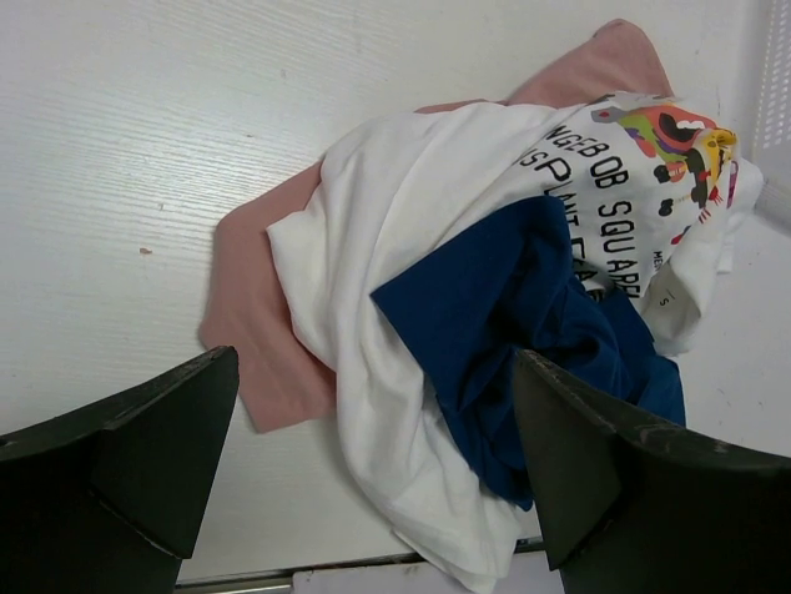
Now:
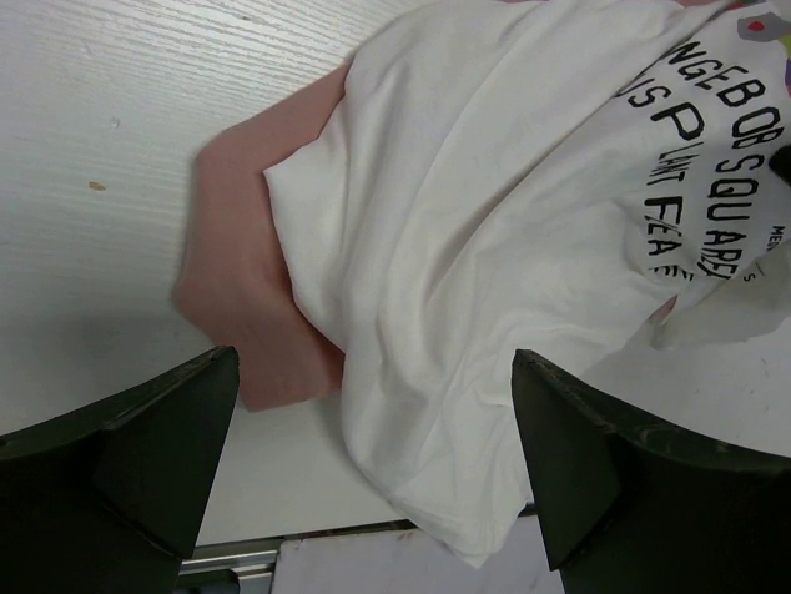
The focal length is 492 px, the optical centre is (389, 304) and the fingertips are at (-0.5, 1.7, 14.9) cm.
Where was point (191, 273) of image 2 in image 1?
[213, 312]
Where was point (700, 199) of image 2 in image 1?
[595, 237]
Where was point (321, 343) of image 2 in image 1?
[316, 366]
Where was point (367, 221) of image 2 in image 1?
[344, 259]
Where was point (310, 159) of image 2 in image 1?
[298, 217]
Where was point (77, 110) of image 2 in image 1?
[135, 199]
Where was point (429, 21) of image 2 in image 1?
[374, 126]
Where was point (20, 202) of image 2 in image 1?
[89, 265]
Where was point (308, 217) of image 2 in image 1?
[300, 260]
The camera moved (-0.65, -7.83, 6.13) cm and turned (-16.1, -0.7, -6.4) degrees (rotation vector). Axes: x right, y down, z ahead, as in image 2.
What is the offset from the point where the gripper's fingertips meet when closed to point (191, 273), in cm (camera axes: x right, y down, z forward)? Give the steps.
In image 1: (213, 312)
Lens distortion: small
With the camera's turn undone = (213, 312) rotated by (16.1, 0.7, 6.4) degrees = (221, 151)
Parallax in y = 151 - 273 = -122 px
Pixels from centre = 151 - 304 = -153 px
Depth = (focal length * move down - pixels from centre * move ahead) / parallax = (492 * (-7.83) - (-153) * 6.13) / (-122) = (-3852.36 - (-937.89)) / (-122) = -2914.47 / (-122) = 23.9 cm
Right of the camera = (x - centre x) * depth / focal length = (191 - 389) * 23.9 / 492 = -9.6 cm
Down from the camera = (y - centre y) * depth / focal length = (273 - 304) * 23.9 / 492 = -1.5 cm
From the fingertips = (right, down, depth) - fingertips = (-9.6, -1.5, 23.9) - (-0.5, 1.7, 14.9) = (-9.1, -3.2, 9.0) cm
If I closed now, would that point be between the fingertips? no
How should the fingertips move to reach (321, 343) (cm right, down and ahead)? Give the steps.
In image 1: (316, 366)
Lens distortion: small
With the camera's turn undone = (316, 366) rotated by (16.1, 0.7, 6.4) degrees = (323, 219)
Parallax in y = 219 - 343 = -124 px
Pixels from centre = 219 - 304 = -85 px
Depth = (focal length * move down - pixels from centre * move ahead) / parallax = (492 * (-7.83) - (-85) * 6.13) / (-124) = (-3852.36 - (-521.05)) / (-124) = -3331.31 / (-124) = 26.9 cm
Right of the camera = (x - centre x) * depth / focal length = (321 - 389) * 26.9 / 492 = -3.7 cm
Down from the camera = (y - centre y) * depth / focal length = (343 - 304) * 26.9 / 492 = 2.1 cm
From the fingertips = (right, down, depth) - fingertips = (-3.7, 2.1, 26.9) - (-0.5, 1.7, 14.9) = (-3.2, 0.4, 12.0) cm
If I closed now, would that point be between the fingertips? no
